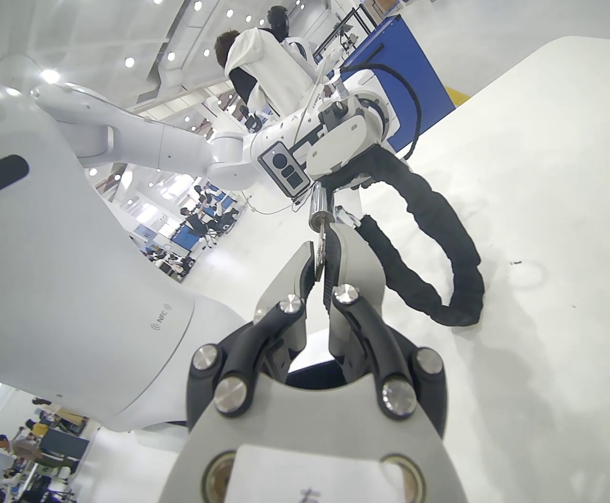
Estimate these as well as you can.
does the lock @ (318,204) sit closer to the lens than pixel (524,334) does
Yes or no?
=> yes
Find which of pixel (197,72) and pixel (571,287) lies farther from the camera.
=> pixel (197,72)
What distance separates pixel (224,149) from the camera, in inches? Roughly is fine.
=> 19 in
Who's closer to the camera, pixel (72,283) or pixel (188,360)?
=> pixel (72,283)
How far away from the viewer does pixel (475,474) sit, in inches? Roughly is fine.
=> 8 in
